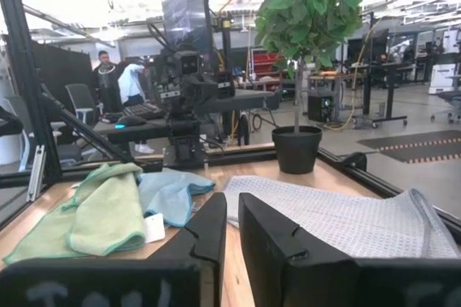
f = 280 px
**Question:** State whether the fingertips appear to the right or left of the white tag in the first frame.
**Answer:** Right.

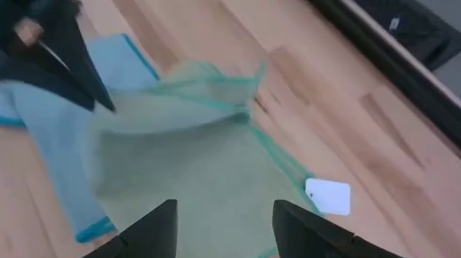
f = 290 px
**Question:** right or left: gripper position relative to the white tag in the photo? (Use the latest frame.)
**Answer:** Left.

